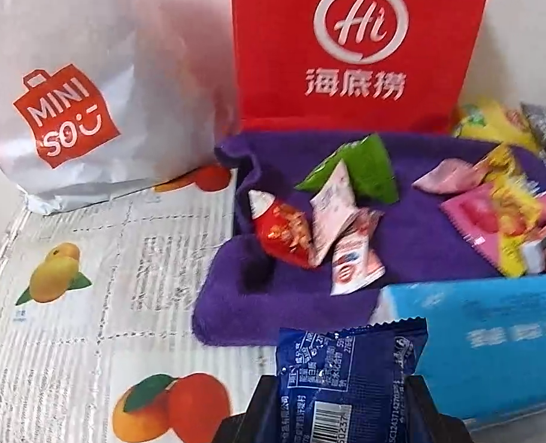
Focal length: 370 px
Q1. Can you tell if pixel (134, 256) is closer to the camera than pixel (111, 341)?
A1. No

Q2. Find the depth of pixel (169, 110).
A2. 12.7 inches

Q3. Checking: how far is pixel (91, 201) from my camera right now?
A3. 14.4 inches

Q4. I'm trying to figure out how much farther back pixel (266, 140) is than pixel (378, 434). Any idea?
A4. 11.0 inches

